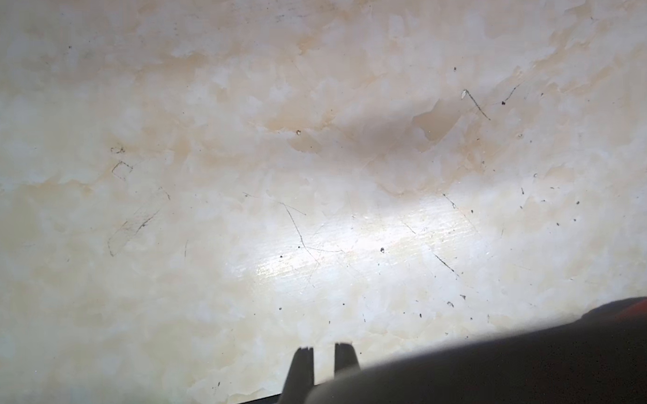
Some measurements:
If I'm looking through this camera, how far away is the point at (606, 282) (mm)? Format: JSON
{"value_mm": 331}
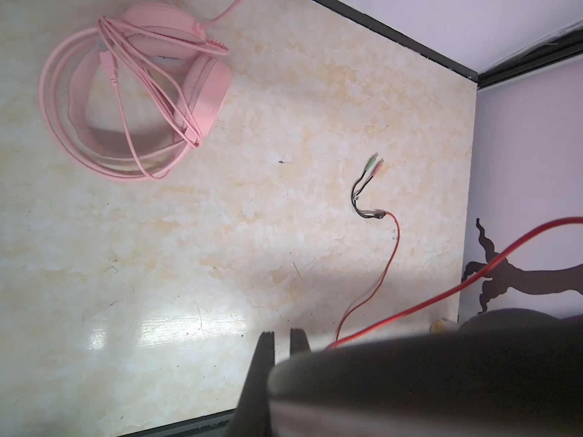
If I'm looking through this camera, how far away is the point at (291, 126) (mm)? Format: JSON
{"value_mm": 445}
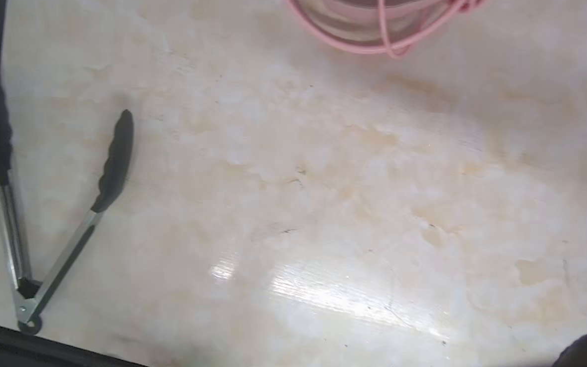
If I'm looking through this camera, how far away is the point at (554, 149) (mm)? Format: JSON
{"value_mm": 315}
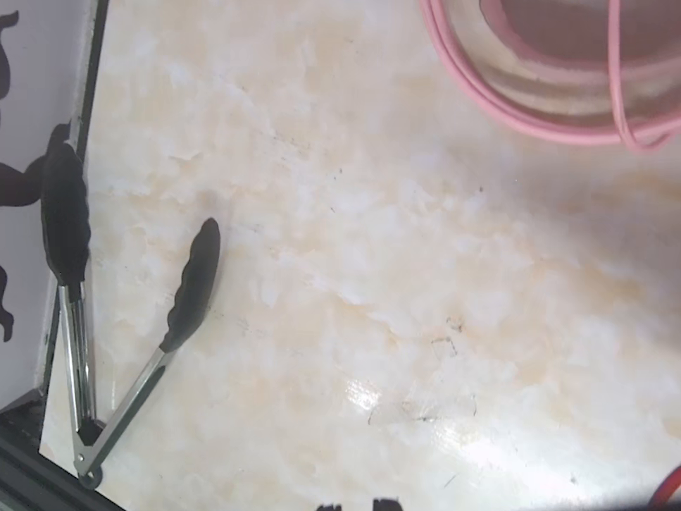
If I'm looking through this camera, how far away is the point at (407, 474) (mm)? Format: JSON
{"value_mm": 297}
